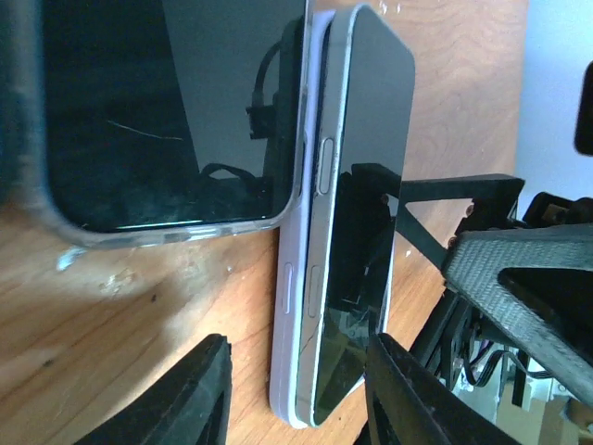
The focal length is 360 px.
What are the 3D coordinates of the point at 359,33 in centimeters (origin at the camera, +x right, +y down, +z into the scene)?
(2.1, -6.0, 11.4)

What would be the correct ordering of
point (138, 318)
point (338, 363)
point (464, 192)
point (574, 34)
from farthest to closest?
point (574, 34) > point (464, 192) > point (338, 363) > point (138, 318)

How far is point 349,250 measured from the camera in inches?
5.15

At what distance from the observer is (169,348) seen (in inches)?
3.90

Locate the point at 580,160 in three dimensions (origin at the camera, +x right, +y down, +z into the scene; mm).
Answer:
(431, -94, 539)

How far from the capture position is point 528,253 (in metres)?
0.102

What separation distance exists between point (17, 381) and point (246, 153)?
0.071m

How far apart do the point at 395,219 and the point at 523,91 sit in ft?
1.701

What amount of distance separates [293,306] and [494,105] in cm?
37.7

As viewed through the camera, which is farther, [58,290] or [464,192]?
[464,192]

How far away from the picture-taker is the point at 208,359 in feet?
0.252

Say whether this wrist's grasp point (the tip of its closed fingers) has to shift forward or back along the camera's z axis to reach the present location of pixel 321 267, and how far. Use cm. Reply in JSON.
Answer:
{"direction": "forward", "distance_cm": 2.3}

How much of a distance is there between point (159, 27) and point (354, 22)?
0.058 meters

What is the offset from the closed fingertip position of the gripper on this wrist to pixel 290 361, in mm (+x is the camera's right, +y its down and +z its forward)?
(-2, 13, 31)

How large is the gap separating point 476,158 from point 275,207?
31.3 centimetres

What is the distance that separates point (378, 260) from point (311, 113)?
0.074 m

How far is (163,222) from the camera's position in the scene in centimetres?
8.2

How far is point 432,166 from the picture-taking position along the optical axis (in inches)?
9.92

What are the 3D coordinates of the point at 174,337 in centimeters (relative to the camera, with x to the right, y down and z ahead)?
(-3.3, 3.2, 10.0)

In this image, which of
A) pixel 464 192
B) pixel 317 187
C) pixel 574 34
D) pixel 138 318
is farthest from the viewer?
pixel 574 34

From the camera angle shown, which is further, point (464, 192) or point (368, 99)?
point (464, 192)

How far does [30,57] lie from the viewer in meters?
0.058

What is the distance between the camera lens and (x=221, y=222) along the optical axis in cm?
9.5

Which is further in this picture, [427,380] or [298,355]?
[298,355]

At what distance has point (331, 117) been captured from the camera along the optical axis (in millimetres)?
110

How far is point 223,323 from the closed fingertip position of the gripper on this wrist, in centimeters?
3.0

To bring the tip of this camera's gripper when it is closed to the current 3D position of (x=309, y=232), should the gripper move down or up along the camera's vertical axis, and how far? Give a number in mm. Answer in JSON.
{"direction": "up", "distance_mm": 32}
